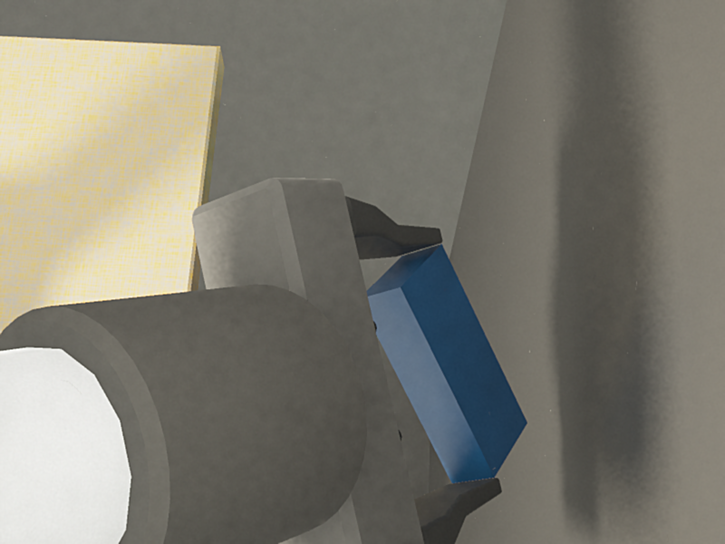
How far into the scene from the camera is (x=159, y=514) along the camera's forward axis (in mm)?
217

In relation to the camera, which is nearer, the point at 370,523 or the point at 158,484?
the point at 158,484

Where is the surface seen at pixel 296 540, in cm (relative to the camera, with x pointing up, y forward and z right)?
(-7.7, 29.4, -1.9)

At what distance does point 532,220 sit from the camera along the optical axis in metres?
0.533

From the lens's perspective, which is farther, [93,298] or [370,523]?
[93,298]

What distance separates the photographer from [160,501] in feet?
0.709

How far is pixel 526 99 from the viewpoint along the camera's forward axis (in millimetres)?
578

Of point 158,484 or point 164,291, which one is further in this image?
point 164,291

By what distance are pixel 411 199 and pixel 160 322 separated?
1173mm

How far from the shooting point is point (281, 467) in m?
0.245

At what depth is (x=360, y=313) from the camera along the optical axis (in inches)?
12.10

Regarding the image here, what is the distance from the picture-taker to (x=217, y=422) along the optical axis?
22.9cm

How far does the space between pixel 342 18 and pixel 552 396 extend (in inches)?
45.29

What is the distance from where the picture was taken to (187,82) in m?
0.726

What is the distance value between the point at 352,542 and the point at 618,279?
127 millimetres

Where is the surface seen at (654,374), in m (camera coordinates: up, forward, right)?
(-0.029, 0.292, 0.083)
